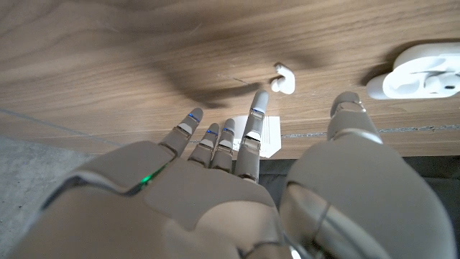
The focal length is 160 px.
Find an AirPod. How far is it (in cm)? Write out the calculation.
Location: (283, 85)
Edges: (281, 91), (286, 66)
Apparent span = sqrt((286 - 281)**2 + (91 - 66)**2) = 25 px
Actual span ~ 2.5 cm
Depth = focal length * actual span / apparent span = 160 * 2.5 / 25 = 16.0 cm
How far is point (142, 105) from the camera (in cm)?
21.9
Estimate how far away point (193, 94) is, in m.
0.19
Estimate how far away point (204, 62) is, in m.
0.14
